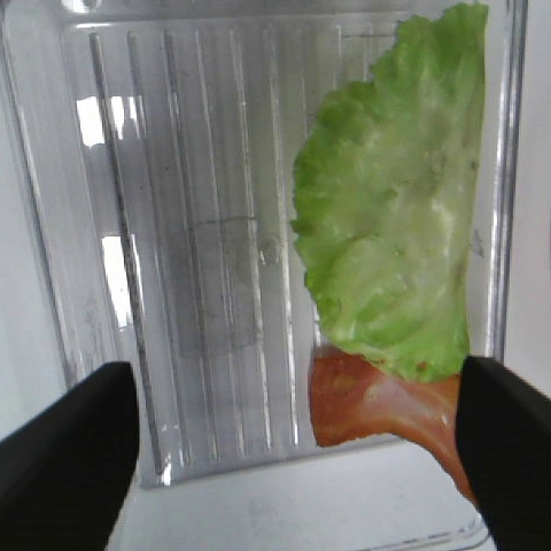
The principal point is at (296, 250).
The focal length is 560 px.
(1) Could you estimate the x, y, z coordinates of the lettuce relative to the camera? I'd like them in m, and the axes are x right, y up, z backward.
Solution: 0.024, 0.023, -0.154
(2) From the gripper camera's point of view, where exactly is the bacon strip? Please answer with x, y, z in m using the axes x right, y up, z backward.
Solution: 0.025, -0.060, -0.225
